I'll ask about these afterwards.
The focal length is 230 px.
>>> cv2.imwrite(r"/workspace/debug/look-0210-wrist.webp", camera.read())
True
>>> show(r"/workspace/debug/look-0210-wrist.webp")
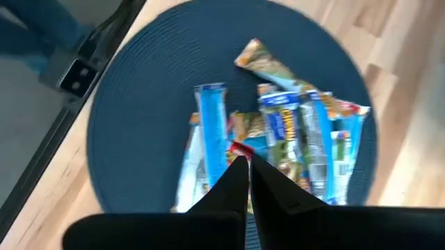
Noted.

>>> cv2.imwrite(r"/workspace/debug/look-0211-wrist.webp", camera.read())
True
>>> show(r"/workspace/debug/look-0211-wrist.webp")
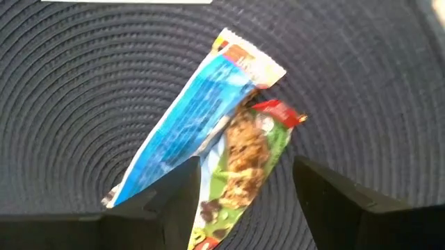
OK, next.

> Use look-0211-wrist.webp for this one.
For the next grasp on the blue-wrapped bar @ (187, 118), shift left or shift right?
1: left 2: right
1: left
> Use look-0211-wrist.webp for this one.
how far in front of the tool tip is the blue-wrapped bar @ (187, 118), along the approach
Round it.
1 cm
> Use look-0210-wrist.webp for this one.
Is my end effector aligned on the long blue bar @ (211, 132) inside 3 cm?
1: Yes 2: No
2: No
